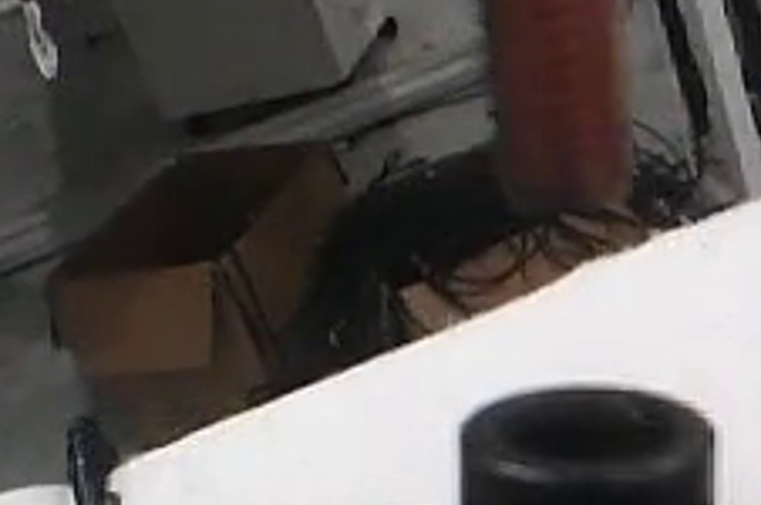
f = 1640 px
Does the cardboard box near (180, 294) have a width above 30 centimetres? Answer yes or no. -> Yes
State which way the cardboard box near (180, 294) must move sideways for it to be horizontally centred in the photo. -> Right
